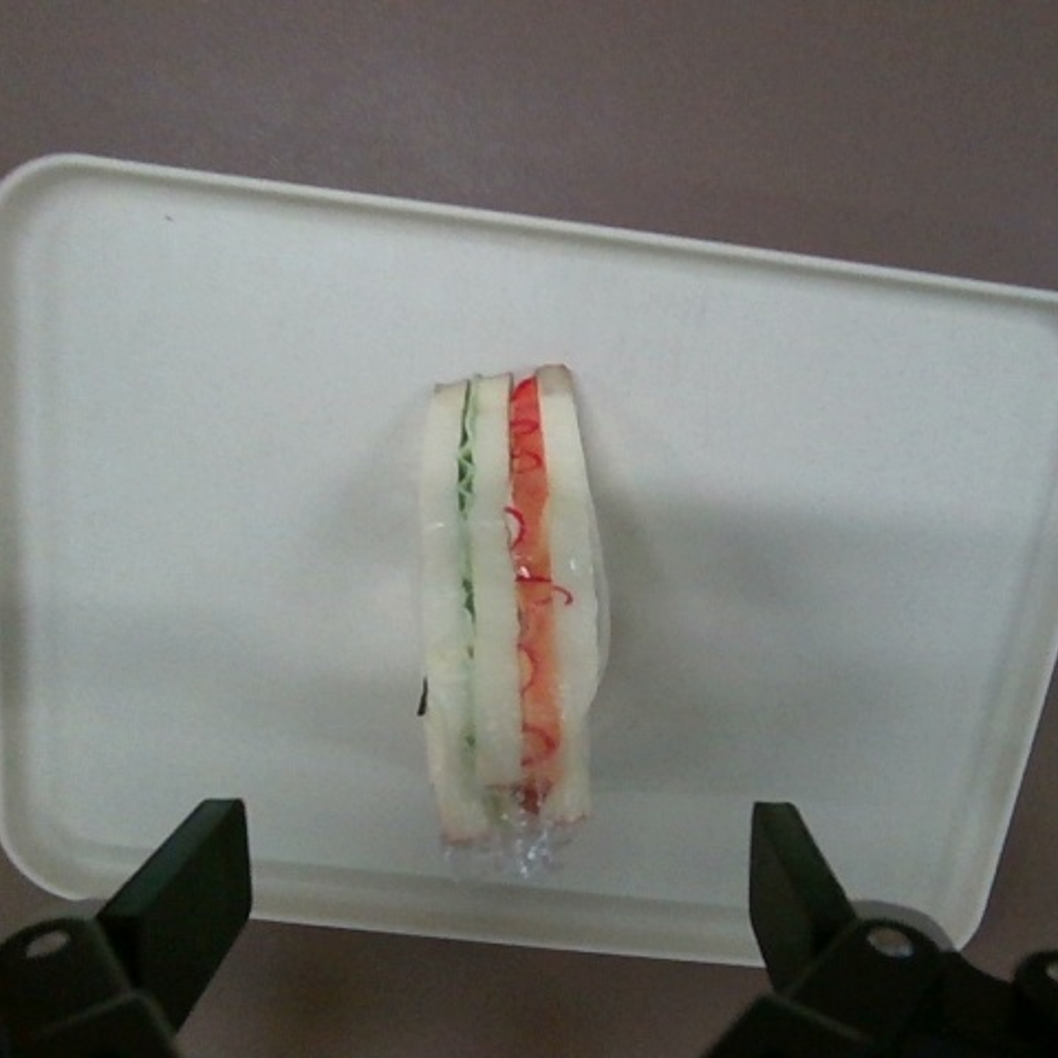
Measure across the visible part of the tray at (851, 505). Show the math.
True span ~ 27.1 cm
Opposite edges: (466, 940), (564, 224)
Apparent span = sqrt((564 - 466)**2 + (940 - 224)**2) = 723 px
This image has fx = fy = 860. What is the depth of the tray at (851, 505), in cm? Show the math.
Distance = focal length * true span / apparent span = 860 * 27.1 / 723 = 32.2 cm
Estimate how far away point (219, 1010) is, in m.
0.348
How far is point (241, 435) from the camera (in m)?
0.290
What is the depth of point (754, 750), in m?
0.321
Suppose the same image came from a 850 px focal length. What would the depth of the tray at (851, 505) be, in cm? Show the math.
Distance = focal length * true span / apparent span = 850 * 27.1 / 723 = 31.9 cm
